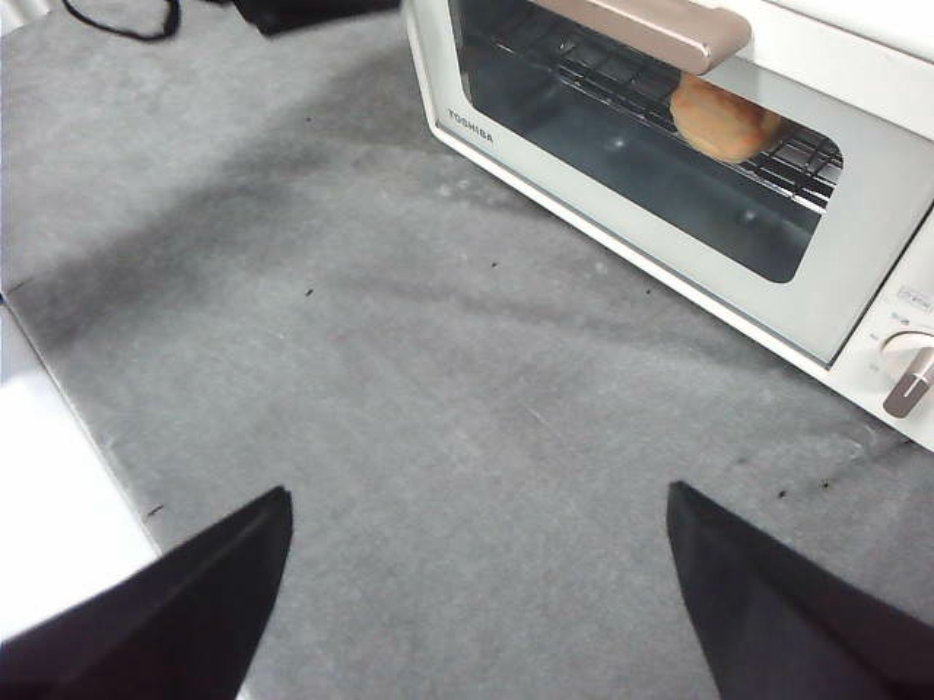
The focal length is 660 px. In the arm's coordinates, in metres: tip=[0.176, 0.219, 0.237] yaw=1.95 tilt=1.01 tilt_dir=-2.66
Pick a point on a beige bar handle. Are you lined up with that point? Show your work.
Beige bar handle: pixel (689, 35)
Where the gripper would land if it went straight down: (552, 695)
Gap right in the image ~ 0.069 m
Gap up in the image ~ 0.170 m
Image right, in the arm's axes = (cos(yaw), sin(yaw)) = (cos(1.95), sin(1.95)) = (-0.370, 0.929)
Image up, in the arm's axes = (-sin(yaw), cos(yaw)) = (-0.929, -0.370)
Move = gap right * image right + gap up * image up = 0.069 * (-0.370, 0.929) + 0.170 * (-0.929, -0.370) = (-0.183, 0.001) m
Target = tip + move = (0.176, 0.219) + (-0.183, 0.001) = (-0.007, 0.220) m
Distance to move = sqrt((-0.183)**2 + 0.001**2) = 0.183 m
Lined up (within 0.02 m)? 0.183 >= 0.02, so no
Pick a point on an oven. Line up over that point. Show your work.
Oven: pixel (780, 212)
Where the gripper would land if it went straight down: (552, 695)
Gap right in the image ~ 0.155 m
Gap up in the image ~ 0.256 m
Image right, in the arm's axes = (cos(yaw), sin(yaw)) = (cos(1.95), sin(1.95)) = (-0.370, 0.929)
Image up, in the arm's axes = (-sin(yaw), cos(yaw)) = (-0.929, -0.370)
Move = gap right * image right + gap up * image up = 0.155 * (-0.370, 0.929) + 0.256 * (-0.929, -0.370) = (-0.295, 0.049) m
Target = tip + move = (0.176, 0.219) + (-0.295, 0.049) = (-0.119, 0.268) m
Distance to move = sqrt((-0.295)**2 + 0.049**2) = 0.299 m
Lined up before moving (within 0.02 m)? 0.299 >= 0.02, so no
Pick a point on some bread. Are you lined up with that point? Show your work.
Bread: pixel (727, 127)
Where the gripper would land if it went straight down: (552, 695)
Gap right in the image ~ 0.100 m
Gap up in the image ~ 0.210 m
Image right, in the arm's axes = (cos(yaw), sin(yaw)) = (cos(1.95), sin(1.95)) = (-0.370, 0.929)
Image up, in the arm's axes = (-sin(yaw), cos(yaw)) = (-0.929, -0.370)
Move = gap right * image right + gap up * image up = 0.100 * (-0.370, 0.929) + 0.210 * (-0.929, -0.370) = (-0.232, 0.015) m
Target = tip + move = (0.176, 0.219) + (-0.232, 0.015) = (-0.056, 0.234) m
Distance to move = sqrt((-0.232)**2 + 0.015**2) = 0.232 m
Lined up (within 0.02 m)? 0.232 >= 0.02, so no
